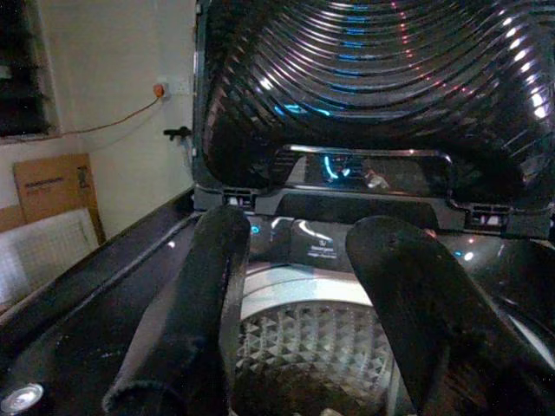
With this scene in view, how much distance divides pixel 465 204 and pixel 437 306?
44.2 centimetres

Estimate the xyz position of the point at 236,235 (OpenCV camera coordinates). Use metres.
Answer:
(-0.010, 0.008, 0.084)

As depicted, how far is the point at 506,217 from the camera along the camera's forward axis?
0.437 metres

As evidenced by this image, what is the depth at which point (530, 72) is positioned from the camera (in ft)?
1.357

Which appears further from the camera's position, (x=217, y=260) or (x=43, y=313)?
(x=43, y=313)

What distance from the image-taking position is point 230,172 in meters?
0.513

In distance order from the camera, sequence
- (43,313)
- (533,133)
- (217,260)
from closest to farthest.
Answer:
(217,260) < (43,313) < (533,133)

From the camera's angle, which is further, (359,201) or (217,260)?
(359,201)

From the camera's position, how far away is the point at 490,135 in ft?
1.412

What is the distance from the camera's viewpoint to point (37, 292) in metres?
0.314

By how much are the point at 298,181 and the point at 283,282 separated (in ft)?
0.491

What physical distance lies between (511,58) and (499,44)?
22mm

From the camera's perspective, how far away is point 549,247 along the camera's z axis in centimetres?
42.4

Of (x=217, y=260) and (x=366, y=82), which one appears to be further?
(x=366, y=82)

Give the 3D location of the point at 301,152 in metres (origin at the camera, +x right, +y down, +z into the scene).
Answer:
(0.034, -0.073, 0.497)

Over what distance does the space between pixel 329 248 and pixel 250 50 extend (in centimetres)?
29.5

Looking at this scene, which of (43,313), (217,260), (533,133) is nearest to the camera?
(217,260)

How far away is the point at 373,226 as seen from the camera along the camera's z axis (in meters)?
0.092

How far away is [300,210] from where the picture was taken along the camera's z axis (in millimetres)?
497

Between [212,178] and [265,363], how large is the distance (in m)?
0.286

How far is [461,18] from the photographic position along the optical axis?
43.0 cm

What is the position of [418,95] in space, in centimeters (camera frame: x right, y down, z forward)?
(17.8, -13.6, 44.1)

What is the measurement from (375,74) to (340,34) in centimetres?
7.3
